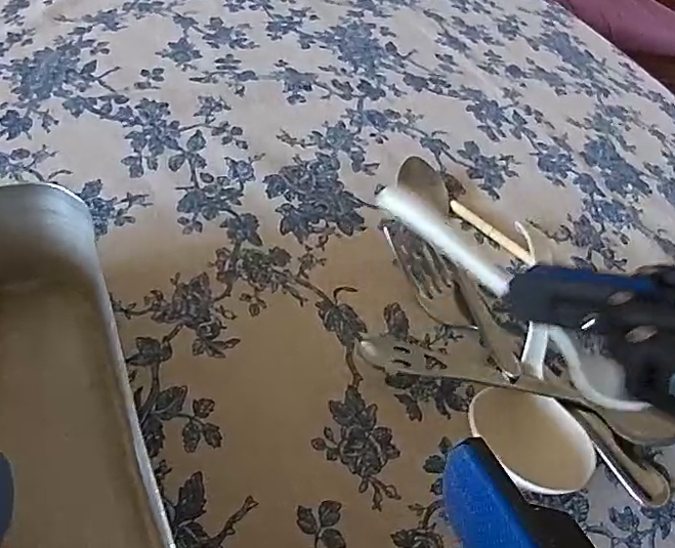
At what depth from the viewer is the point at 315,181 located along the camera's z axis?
0.34m

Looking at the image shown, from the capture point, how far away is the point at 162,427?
22.0 centimetres

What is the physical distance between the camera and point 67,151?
1.055ft

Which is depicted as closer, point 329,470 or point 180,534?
point 180,534

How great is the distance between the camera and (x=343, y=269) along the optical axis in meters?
0.29

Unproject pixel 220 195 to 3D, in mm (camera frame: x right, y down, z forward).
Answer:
(-59, -40, 317)

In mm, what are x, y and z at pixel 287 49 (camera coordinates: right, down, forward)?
(-34, -166, 447)

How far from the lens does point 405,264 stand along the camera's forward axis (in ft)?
1.00

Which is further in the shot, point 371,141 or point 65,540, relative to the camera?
point 371,141

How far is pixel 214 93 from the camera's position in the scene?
14.99 inches

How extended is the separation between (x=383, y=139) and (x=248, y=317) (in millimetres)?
166

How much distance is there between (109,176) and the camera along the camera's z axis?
0.31 m

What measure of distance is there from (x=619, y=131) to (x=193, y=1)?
36.5 cm

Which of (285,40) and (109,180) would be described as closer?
(109,180)

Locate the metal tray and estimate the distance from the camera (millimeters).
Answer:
(69,242), 236 millimeters

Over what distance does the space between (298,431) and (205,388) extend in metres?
0.04

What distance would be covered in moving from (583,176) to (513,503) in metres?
0.34

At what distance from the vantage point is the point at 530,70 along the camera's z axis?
1.645 ft
